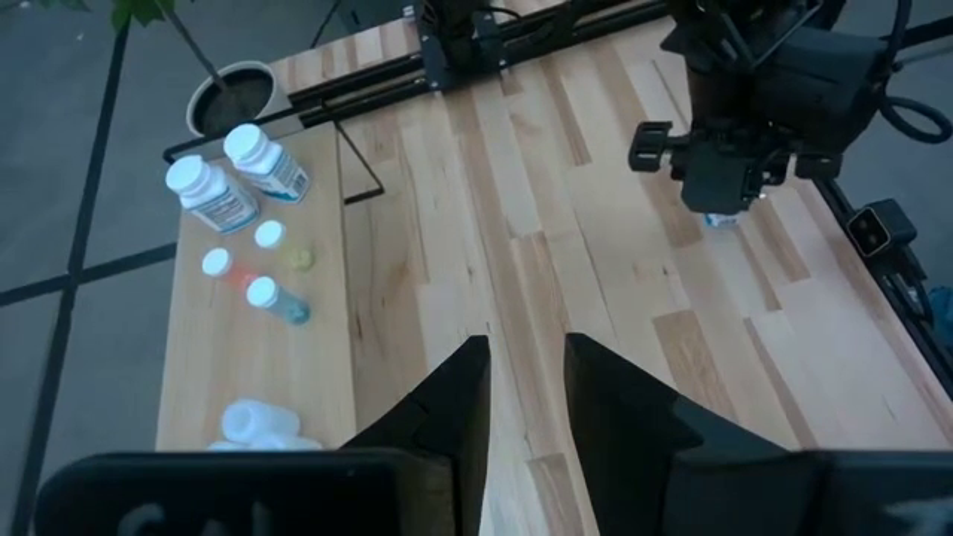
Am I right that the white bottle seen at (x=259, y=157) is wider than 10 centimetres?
No
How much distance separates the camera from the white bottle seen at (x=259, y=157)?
Roughly 467 millimetres
